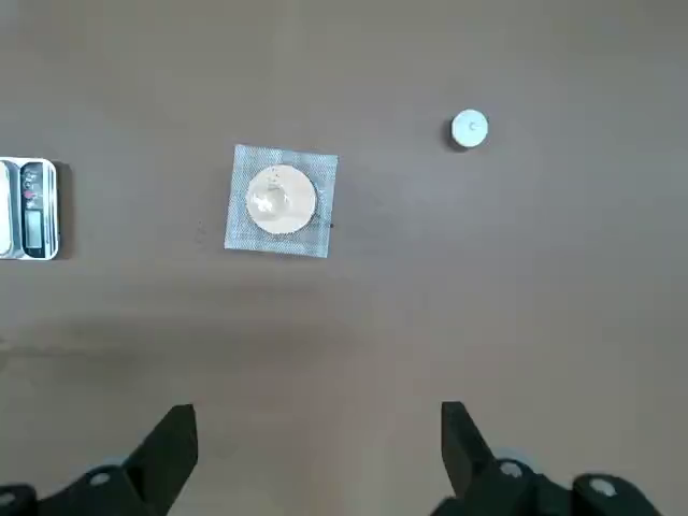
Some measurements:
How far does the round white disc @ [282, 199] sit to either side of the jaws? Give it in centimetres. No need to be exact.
left by 7 centimetres

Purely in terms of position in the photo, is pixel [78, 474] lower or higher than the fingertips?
lower

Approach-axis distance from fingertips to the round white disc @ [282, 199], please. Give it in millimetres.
roughly 358 millimetres

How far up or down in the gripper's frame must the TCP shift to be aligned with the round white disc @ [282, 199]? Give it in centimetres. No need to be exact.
up by 9 centimetres

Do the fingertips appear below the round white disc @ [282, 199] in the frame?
yes

